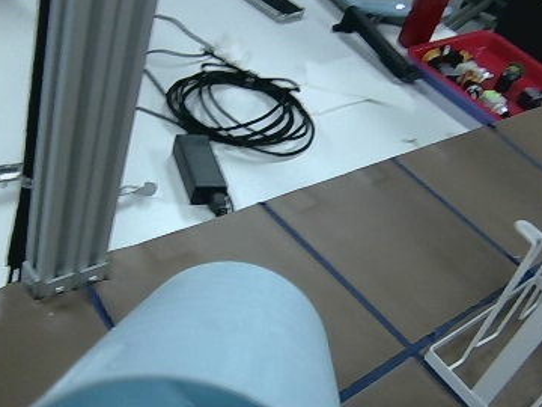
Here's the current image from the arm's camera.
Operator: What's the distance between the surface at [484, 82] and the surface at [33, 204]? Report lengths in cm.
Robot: Roughly 101.3 centimeters in a straight line.
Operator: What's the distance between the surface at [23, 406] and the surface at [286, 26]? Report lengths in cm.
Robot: Roughly 96.2 centimeters in a straight line.
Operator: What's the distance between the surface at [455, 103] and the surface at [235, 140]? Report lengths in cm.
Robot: Roughly 47.6 centimeters in a straight line.
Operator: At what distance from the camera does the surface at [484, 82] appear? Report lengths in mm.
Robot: 1336 millimeters, roughly.
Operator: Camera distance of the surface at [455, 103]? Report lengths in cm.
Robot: Somewhere near 125.6 centimeters.
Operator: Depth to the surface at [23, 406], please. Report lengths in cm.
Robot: Looks like 52.2 centimeters.
